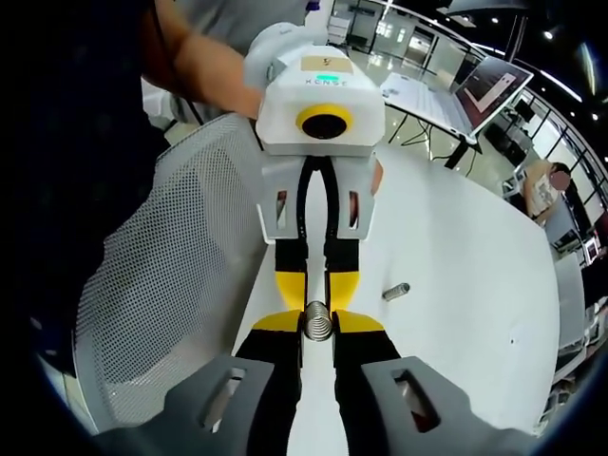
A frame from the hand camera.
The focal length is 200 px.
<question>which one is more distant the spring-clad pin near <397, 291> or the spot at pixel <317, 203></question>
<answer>The farther one is the spot at pixel <317, 203>.</answer>
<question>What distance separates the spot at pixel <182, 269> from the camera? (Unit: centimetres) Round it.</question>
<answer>About 18 cm.</answer>
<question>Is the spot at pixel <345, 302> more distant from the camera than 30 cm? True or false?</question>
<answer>False.</answer>
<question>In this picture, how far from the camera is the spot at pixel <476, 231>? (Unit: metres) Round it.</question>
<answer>It's about 0.38 m away.</answer>
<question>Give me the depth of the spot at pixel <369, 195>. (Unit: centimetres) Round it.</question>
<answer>Roughly 14 cm from the viewpoint.</answer>
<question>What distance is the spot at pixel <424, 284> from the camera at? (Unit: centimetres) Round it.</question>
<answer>The spot at pixel <424, 284> sits about 29 cm away.</answer>
